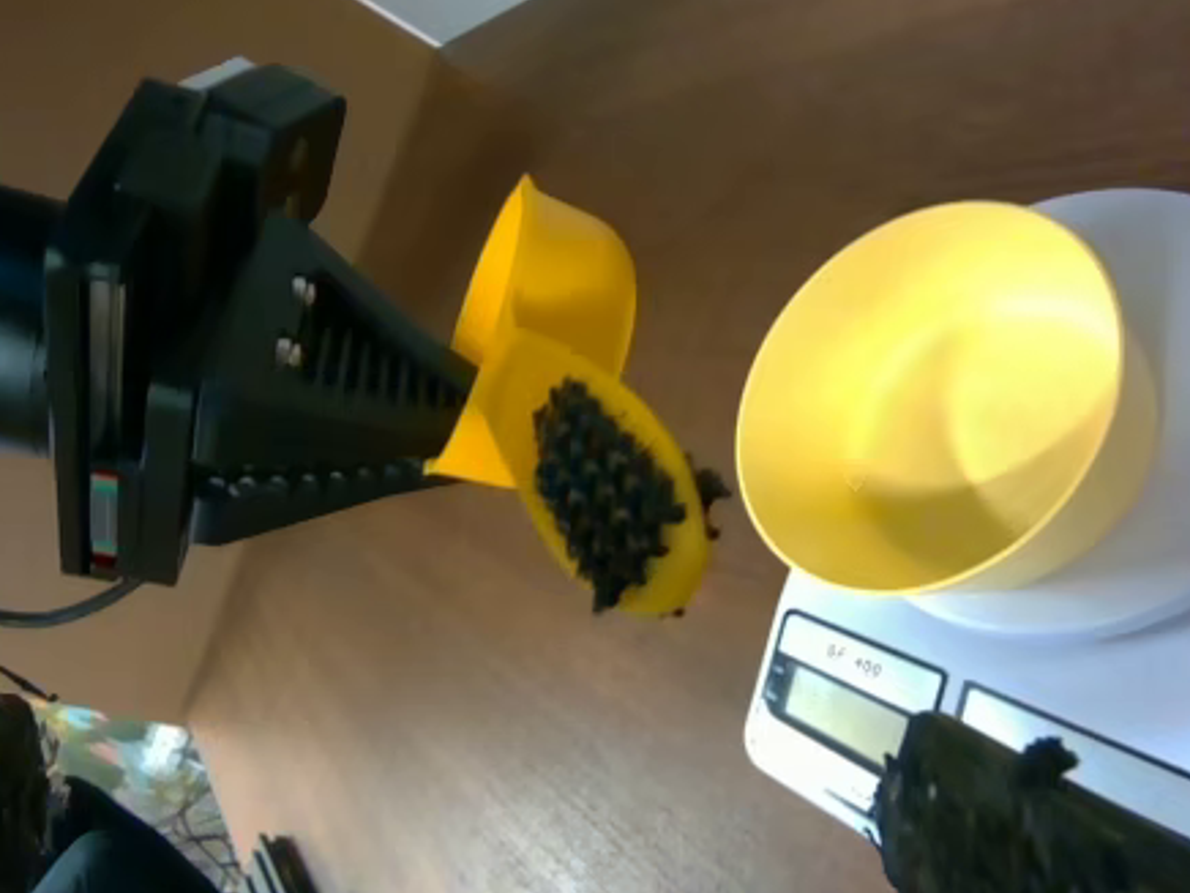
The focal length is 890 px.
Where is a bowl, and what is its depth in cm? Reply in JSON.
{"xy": [948, 413], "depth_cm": 28.9}
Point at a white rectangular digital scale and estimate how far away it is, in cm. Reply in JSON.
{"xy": [1172, 697], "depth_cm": 22.9}
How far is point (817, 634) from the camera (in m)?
0.324
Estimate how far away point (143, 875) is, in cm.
139.0
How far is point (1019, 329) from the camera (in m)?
0.277
